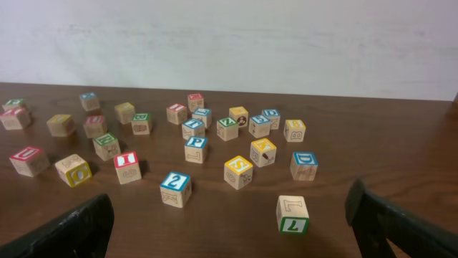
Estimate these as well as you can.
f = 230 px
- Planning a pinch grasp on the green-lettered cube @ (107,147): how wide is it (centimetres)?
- 3.5cm, roughly.
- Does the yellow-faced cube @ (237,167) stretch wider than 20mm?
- Yes
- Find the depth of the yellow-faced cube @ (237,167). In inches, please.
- 12.3in, roughly.
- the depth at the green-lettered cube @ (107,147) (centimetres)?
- Depth: 36.0cm.
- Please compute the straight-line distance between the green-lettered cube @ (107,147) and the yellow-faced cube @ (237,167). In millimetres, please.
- Roughly 207mm.
